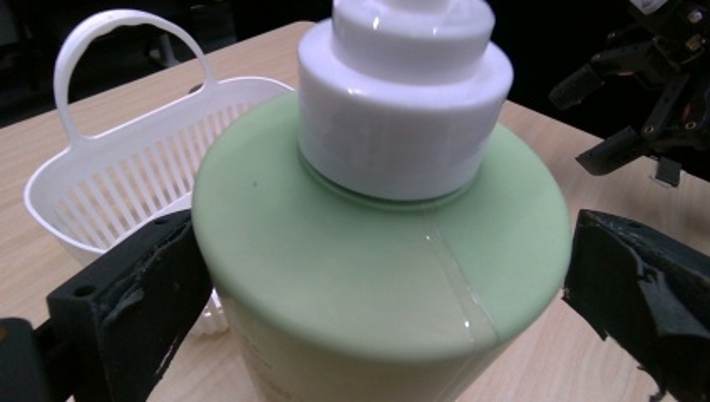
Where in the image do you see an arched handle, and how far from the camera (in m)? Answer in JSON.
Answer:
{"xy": [97, 24], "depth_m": 0.179}

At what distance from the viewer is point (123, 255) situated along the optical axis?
0.068 meters

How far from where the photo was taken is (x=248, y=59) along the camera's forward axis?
49.6cm

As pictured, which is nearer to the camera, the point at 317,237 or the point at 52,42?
the point at 317,237

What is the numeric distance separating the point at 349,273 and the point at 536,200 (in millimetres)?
43

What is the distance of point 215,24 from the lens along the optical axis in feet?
6.561

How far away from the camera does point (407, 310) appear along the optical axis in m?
0.058

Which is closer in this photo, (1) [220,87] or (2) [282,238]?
(2) [282,238]

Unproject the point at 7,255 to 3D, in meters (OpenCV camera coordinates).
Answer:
(-0.254, 0.040, 0.264)

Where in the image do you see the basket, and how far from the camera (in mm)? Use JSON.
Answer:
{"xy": [126, 158], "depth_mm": 220}

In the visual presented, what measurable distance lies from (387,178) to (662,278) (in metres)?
0.054

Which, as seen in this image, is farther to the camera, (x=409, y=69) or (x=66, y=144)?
(x=66, y=144)

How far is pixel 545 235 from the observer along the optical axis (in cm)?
6.9

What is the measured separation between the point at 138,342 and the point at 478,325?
0.191ft

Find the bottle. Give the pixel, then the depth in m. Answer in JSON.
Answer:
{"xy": [360, 258], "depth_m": 0.063}

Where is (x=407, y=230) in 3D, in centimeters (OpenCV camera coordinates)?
(1.0, 0.5, 6.6)

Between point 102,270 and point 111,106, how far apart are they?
1.381ft

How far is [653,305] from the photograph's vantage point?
0.065 meters

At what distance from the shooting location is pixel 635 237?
0.238 feet

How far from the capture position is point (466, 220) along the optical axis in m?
0.069
